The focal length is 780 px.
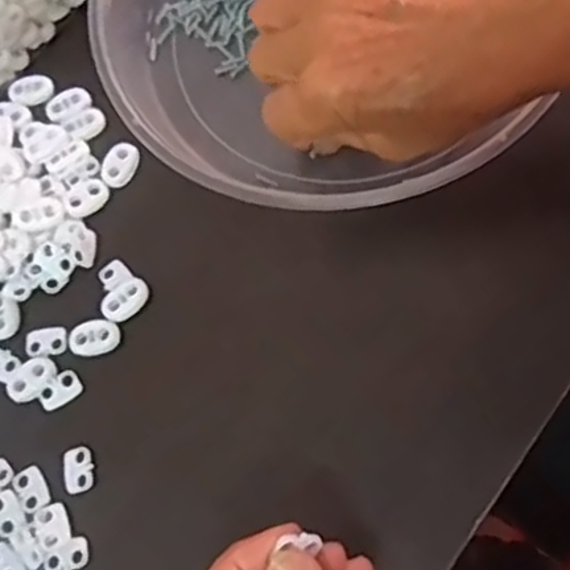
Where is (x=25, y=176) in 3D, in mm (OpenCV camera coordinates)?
(-121, -52, 396)

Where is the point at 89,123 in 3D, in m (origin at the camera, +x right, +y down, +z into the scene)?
(-0.095, -0.081, 0.407)

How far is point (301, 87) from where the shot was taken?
0.979ft

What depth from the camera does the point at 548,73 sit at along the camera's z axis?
279mm

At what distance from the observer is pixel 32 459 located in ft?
1.181

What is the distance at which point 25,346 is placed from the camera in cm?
37.7

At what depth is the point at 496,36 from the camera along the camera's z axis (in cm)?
27.9

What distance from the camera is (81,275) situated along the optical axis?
384mm

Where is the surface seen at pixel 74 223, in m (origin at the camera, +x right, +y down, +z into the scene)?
(-0.097, -0.029, 0.388)

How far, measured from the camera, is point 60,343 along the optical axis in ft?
1.227

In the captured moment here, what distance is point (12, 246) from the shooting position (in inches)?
15.10

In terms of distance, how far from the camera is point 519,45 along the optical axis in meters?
0.277
